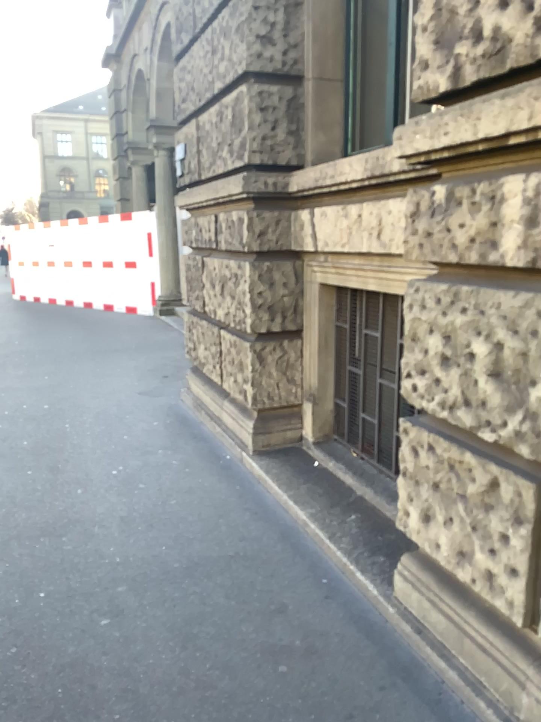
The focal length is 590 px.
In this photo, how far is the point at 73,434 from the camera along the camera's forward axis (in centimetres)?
453

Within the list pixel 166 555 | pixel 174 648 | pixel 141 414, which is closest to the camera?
pixel 174 648

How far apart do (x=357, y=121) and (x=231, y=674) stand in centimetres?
325

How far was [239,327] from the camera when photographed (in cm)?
391

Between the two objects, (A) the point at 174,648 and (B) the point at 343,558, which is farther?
(B) the point at 343,558

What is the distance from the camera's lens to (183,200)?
15.4ft

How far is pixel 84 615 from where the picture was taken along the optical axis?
94.6 inches

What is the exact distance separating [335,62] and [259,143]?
662 mm

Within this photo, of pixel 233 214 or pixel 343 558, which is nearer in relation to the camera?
pixel 343 558

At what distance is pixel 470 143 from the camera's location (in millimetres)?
1682

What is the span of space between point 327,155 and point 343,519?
84.7 inches

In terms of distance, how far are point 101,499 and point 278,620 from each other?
5.07ft

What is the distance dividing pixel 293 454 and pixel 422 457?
5.83 feet

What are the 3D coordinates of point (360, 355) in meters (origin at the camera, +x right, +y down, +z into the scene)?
(0.53, 0.01, 3.40)

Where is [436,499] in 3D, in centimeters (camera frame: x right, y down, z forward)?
(58, 51, 204)

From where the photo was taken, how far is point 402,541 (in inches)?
106

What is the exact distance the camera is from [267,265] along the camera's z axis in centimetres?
373

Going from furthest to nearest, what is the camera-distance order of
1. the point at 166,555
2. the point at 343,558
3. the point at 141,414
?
the point at 141,414 > the point at 166,555 > the point at 343,558

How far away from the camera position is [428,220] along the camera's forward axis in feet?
6.30

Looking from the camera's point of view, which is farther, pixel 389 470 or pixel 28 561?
pixel 389 470

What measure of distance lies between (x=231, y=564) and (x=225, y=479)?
3.19ft

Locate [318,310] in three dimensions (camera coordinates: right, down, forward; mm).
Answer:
(304, -265, 3650)

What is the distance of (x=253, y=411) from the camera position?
3.90 metres
